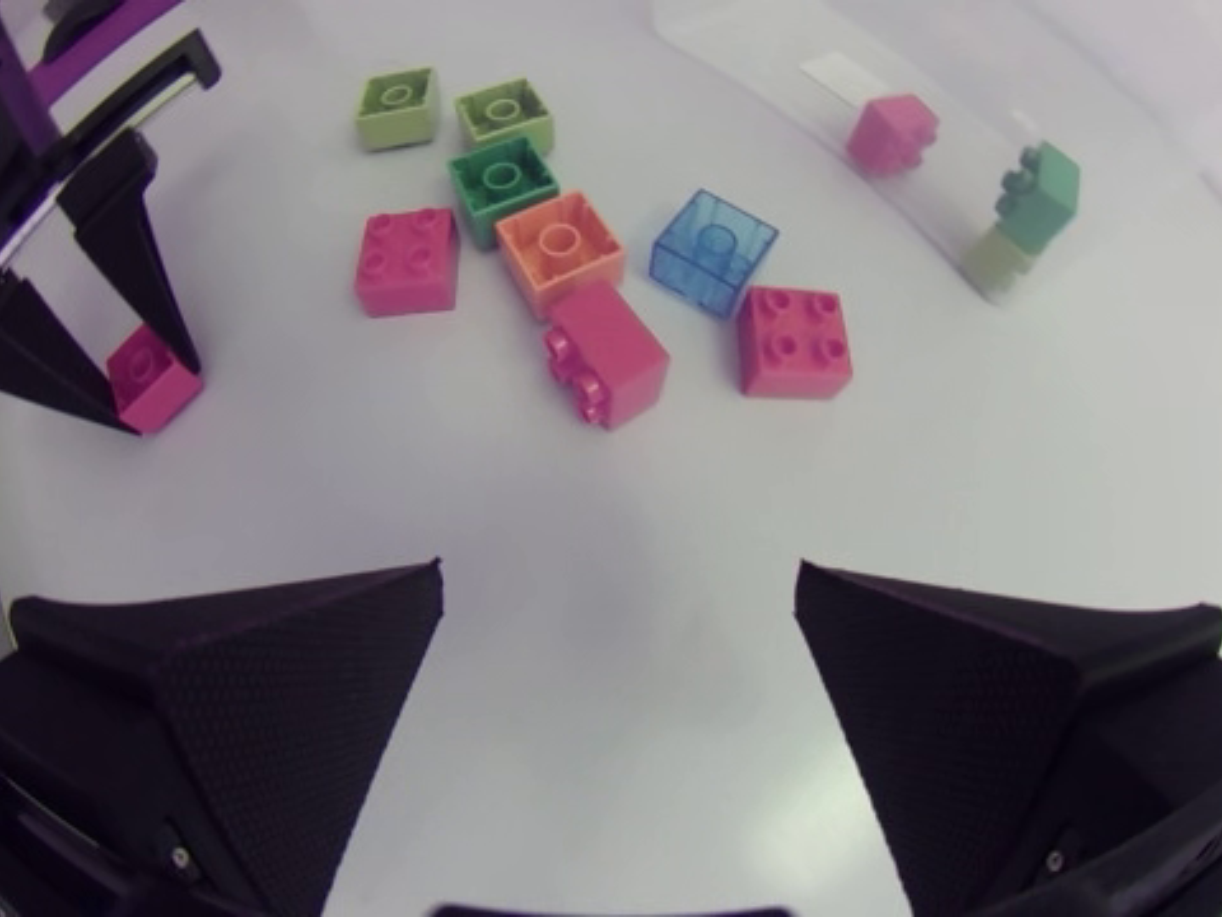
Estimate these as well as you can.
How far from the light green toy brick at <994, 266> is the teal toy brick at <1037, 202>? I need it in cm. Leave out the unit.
4.1
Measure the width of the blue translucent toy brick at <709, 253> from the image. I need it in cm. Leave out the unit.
3.0
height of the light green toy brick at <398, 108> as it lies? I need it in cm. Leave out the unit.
2.3
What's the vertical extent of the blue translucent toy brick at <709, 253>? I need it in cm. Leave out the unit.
2.3
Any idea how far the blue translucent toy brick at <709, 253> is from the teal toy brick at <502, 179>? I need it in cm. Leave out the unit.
7.9
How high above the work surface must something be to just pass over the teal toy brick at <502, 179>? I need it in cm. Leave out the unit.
2.3
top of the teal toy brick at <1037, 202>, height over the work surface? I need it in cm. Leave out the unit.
6.8
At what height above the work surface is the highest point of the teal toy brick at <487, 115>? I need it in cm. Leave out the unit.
2.3
